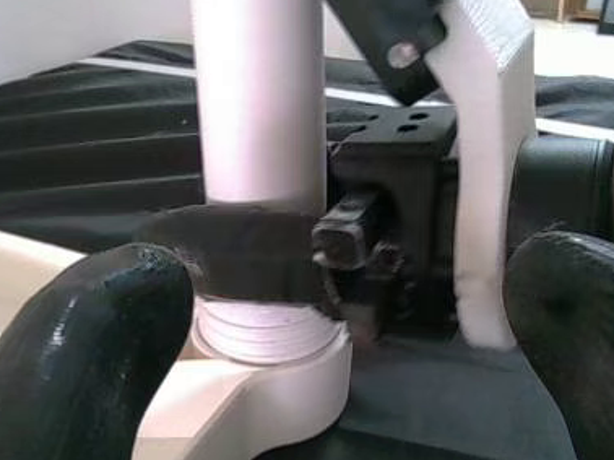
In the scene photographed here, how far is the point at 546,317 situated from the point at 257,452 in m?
0.186

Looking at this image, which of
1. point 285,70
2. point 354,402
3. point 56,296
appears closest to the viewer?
point 56,296

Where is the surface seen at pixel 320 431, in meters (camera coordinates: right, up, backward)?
(0.006, -0.081, -0.264)

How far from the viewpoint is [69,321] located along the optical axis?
0.217 ft

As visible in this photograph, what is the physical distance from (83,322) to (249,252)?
14.0cm

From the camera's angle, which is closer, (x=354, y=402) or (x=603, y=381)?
(x=603, y=381)

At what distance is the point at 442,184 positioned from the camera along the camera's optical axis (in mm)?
176

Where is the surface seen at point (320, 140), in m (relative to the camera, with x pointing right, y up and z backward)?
(0.005, 0.030, -0.223)

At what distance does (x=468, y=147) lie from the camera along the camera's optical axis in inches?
6.61

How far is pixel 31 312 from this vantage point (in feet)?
0.234

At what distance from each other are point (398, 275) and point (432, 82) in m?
0.053

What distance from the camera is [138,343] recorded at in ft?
0.249

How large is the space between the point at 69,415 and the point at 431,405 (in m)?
0.234

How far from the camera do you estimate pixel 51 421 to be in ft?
0.203

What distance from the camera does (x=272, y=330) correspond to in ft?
0.760

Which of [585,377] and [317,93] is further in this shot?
[317,93]

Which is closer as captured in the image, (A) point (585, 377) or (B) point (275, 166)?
(A) point (585, 377)

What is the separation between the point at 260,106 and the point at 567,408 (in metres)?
0.148

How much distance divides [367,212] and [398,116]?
44 mm

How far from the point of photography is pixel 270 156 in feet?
0.703

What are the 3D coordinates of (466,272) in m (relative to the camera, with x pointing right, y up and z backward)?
(0.043, -0.011, -0.177)

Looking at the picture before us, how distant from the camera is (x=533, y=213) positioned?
164mm

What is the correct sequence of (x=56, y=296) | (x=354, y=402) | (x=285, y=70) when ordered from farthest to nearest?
(x=354, y=402)
(x=285, y=70)
(x=56, y=296)
